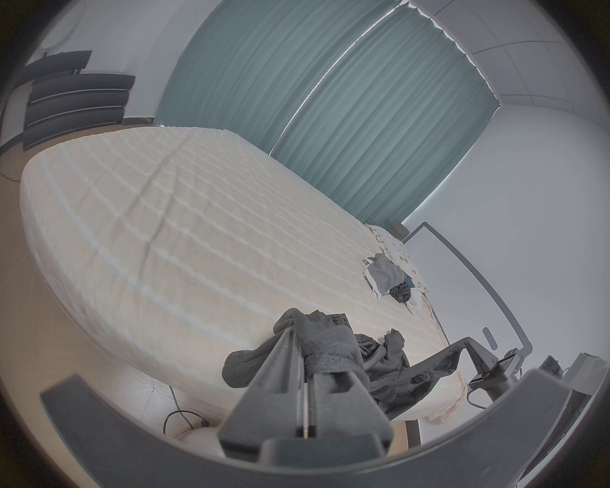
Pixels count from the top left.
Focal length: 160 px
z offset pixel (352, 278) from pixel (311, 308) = 23 centimeters.
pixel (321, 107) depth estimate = 130 centimeters.
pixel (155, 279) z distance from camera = 20 centimeters.
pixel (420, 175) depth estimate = 155 centimeters.
